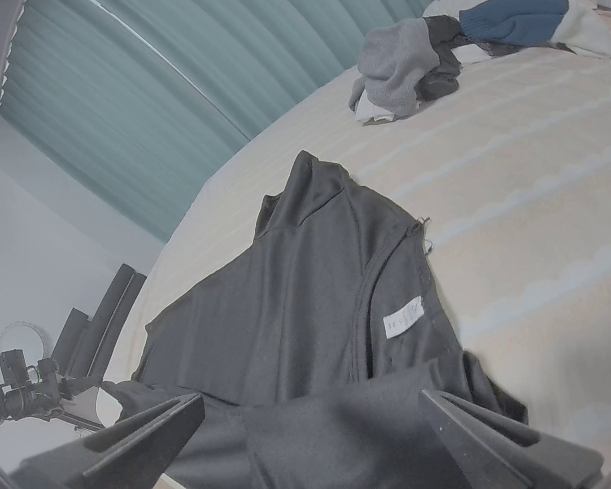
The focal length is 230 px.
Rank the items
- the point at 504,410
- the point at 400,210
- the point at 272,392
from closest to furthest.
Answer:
the point at 504,410
the point at 272,392
the point at 400,210

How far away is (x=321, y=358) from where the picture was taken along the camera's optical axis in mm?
161

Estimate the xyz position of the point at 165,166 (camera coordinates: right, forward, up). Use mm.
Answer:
(-1168, 1765, 691)

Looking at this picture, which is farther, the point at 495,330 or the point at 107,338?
the point at 107,338

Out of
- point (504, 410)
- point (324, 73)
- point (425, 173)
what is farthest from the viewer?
point (324, 73)

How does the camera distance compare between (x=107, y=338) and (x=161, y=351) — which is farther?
(x=107, y=338)

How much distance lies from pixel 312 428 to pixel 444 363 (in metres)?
0.09

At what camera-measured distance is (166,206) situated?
2.08 m

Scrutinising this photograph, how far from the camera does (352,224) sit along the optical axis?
235 millimetres

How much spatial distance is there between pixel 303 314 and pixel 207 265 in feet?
1.10

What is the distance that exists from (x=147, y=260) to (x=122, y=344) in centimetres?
182.9

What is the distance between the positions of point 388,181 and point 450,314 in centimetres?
17.0

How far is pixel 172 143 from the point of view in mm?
1630

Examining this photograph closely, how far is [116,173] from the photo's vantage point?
1755 mm

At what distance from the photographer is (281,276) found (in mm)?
261

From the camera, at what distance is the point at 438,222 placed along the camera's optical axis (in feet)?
0.59

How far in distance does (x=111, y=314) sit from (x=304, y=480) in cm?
231.8

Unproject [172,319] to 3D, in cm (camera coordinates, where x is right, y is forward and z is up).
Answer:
(-27.5, 41.9, -14.6)

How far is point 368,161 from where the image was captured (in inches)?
12.23

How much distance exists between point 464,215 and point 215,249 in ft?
1.52

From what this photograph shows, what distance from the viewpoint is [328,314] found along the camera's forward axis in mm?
184

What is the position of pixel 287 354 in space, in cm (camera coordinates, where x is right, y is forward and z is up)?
(-1.5, 17.6, -9.0)

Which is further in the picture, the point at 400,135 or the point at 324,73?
the point at 324,73
